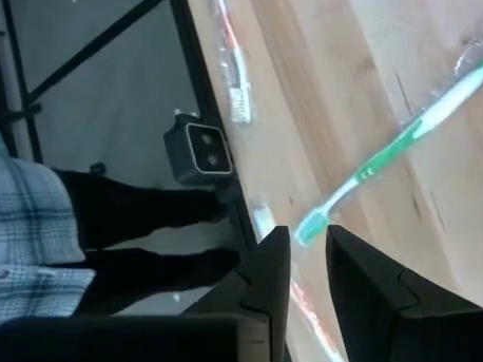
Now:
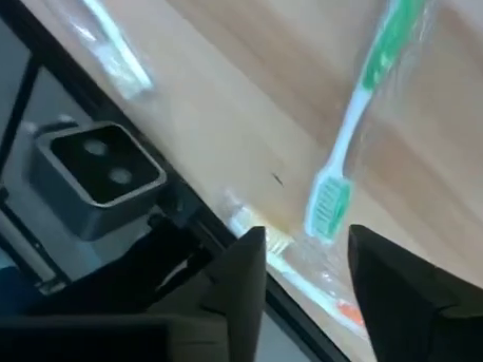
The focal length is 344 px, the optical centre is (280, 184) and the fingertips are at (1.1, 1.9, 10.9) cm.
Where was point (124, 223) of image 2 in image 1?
[202, 184]
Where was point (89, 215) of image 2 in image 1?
[188, 171]
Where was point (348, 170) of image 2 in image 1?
[330, 213]
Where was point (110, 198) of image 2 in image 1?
[204, 169]
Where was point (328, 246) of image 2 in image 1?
[301, 248]
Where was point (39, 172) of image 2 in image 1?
[176, 138]
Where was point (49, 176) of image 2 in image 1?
[180, 143]
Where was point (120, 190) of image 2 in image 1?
[210, 167]
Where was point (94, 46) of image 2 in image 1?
[230, 87]
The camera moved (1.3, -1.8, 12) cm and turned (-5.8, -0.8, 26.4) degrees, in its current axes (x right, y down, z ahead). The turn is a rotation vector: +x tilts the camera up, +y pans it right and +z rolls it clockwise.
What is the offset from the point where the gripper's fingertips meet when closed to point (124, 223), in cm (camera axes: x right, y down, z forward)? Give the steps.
Same point in image 1: (202, 184)
Lens distortion: small
Without the rotation = (202, 184) rotated by (5.8, 0.8, -26.4) degrees = (207, 184)
Shift in x = 207 - 124 = 83 px
Pixels from centre = 207 - 280 = -73 px
Depth = (focal length * move right - pixels from centre * move ahead) / shift = (344 * 1.3 - (-73) * 12) / 83 = (447.2 - (-876)) / 83 = 1323.2 / 83 = 15.9 cm
Right of the camera = (x - centre x) * depth / focal length = (124 - 280) * 15.9 / 344 = -7.2 cm
Down from the camera = (y - centre y) * depth / focal length = (223 - 184) * 15.9 / 344 = 1.8 cm
Offset = (right, down, depth) - fingertips = (-7.2, 1.8, 15.9) - (1.1, 1.9, 10.9) = (-8.3, -0.1, 5.0) cm
Would closing now pinch that exact spot? no
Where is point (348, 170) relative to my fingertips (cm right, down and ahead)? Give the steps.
Same point in image 1: (330, 213)
Lens distortion: small, but the parallax is too slight for a reliable depth
Depth ≈ 14.8 cm
Right of the camera = (x - centre x) * depth / focal length = (348 - 280) * 14.8 / 344 = 2.9 cm
Down from the camera = (y - centre y) * depth / focal length = (170 - 184) * 14.8 / 344 = -0.6 cm
Offset = (right, down, depth) - fingertips = (2.9, -0.6, 14.8) - (1.1, 1.9, 10.9) = (1.8, -2.5, 3.9) cm
Would closing now pinch that exact spot? no
